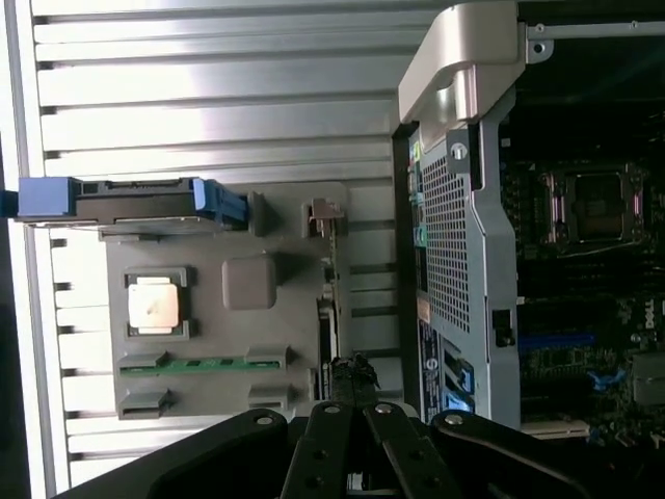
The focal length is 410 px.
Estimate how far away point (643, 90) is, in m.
0.334
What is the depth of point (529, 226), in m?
0.360
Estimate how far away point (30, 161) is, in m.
0.368
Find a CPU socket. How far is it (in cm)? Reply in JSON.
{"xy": [594, 210], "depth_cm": 36.1}
